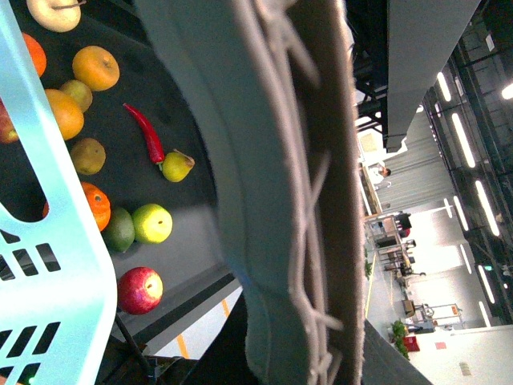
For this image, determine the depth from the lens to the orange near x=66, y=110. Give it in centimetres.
Maybe 48.6 centimetres.
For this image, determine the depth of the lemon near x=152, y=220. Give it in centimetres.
Maybe 60.6 centimetres.
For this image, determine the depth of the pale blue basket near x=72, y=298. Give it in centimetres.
Maybe 23.2 centimetres.
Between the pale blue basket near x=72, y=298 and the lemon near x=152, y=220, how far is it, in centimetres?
approx 38.1 centimetres
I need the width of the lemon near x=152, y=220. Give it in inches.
2.9 inches or so.
